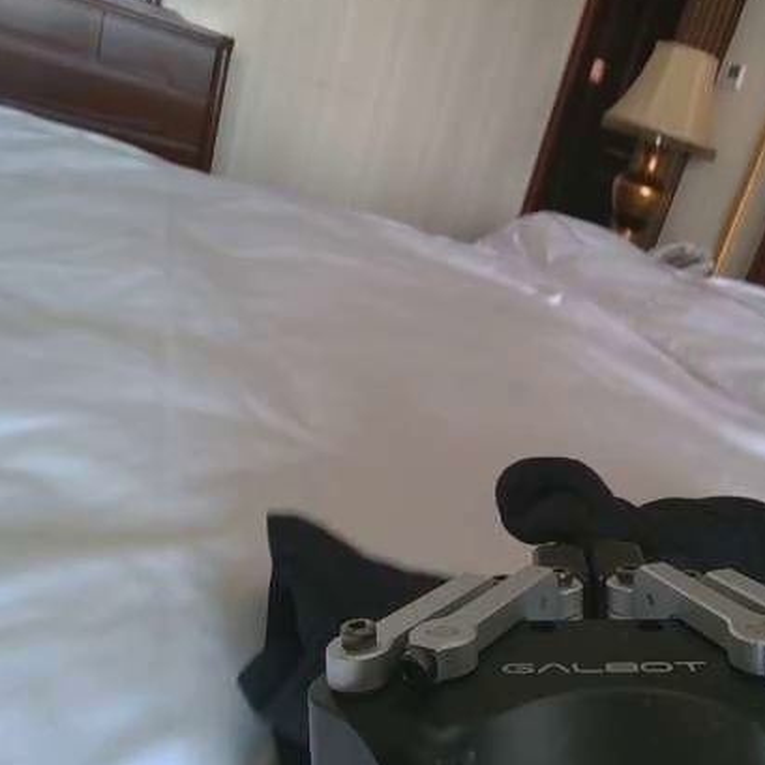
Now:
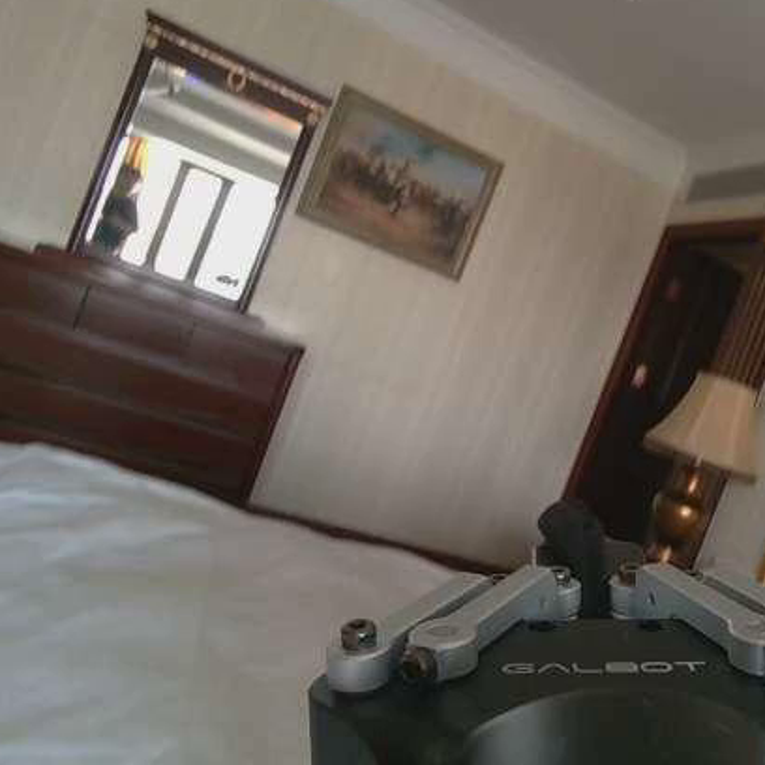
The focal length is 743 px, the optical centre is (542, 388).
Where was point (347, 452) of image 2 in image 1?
[298, 165]
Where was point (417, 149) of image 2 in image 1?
out of view
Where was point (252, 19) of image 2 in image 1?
out of view
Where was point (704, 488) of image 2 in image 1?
[664, 168]
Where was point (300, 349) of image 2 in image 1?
[229, 42]
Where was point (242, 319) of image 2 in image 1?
[157, 8]
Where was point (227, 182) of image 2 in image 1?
out of view
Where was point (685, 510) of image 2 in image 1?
[645, 191]
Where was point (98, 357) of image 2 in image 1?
[2, 54]
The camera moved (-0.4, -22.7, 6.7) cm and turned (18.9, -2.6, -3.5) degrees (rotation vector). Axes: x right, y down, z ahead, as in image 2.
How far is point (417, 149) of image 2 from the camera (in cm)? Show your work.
Match in image 1: out of view, so can't triangulate
Depth by eye ≈ 336.6 cm
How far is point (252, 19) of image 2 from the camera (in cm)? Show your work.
Match in image 1: out of view, so can't triangulate
Depth by eye ≈ 303.6 cm
